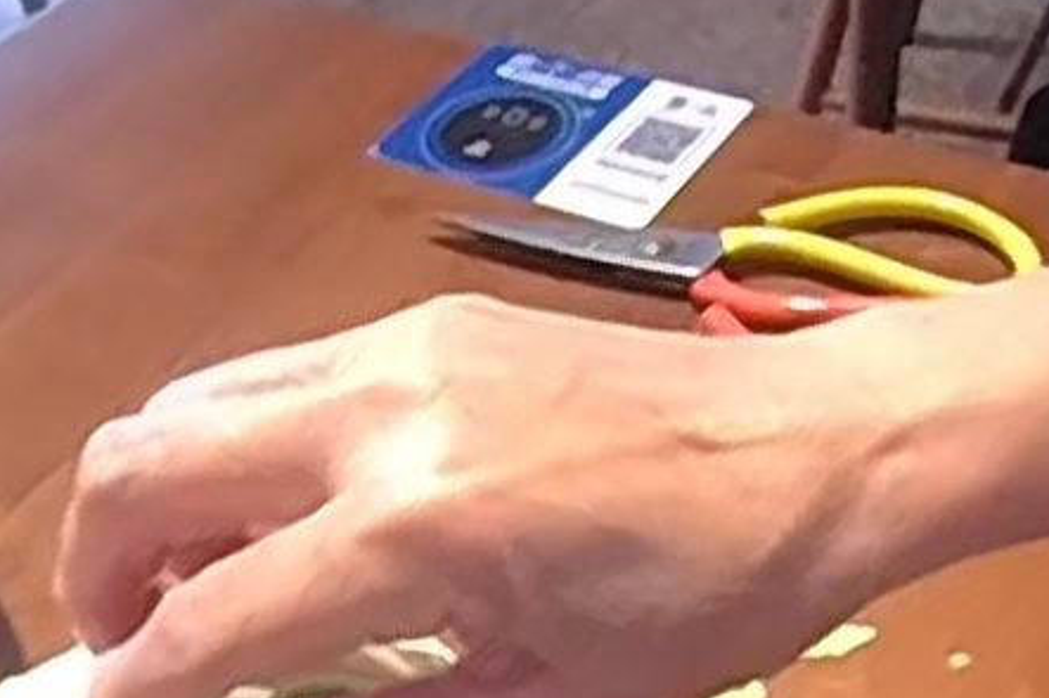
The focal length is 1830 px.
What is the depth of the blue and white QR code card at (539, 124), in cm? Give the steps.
Edges: (371, 151), (752, 105)
Actual span ≈ 14.8 cm
Apparent span = √((752 - 371)² + (151 - 105)²) = 384 px
Distance = focal length × actual span / apparent span = 1830 × 14.8 / 384 = 70.5 cm
